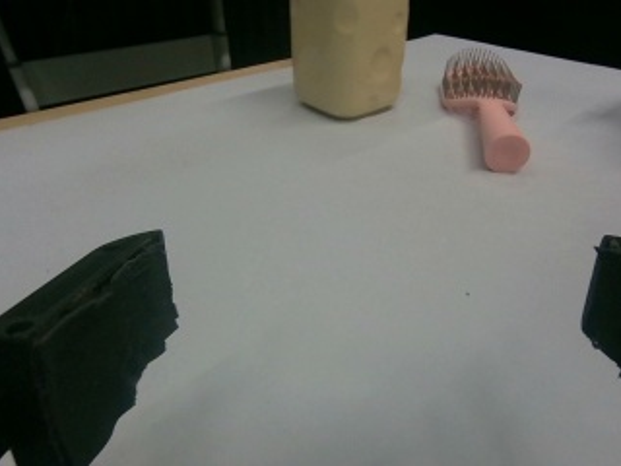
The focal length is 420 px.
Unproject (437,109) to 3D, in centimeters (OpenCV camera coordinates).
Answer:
(12.4, -12.0, 40.1)

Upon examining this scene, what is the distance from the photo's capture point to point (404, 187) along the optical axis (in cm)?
28.5

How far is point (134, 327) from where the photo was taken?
3.15 inches

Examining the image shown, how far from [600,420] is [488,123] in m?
0.235

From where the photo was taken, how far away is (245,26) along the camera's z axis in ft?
5.998

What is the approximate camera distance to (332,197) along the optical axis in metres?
0.276

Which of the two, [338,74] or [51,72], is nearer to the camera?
[338,74]

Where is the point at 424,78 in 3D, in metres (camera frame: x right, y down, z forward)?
(0.133, -0.181, 0.484)

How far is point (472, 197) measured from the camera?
0.893 feet

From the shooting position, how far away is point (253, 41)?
1.865 m

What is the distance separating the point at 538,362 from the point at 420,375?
0.166 ft

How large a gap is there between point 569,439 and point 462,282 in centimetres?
8.3

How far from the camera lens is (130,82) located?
1.775 metres

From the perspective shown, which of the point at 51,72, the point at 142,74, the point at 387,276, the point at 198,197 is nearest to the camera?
the point at 387,276

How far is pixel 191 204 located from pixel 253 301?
0.100 metres

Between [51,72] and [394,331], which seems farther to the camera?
[51,72]

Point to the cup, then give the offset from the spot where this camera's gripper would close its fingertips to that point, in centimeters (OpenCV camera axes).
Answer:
(350, 53), offset (1.6, -15.4, 23.0)

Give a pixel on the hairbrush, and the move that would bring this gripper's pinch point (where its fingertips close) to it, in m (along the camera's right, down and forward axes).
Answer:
(490, 107), offset (0.134, -0.113, 0.232)

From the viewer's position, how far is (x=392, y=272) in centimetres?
21.5
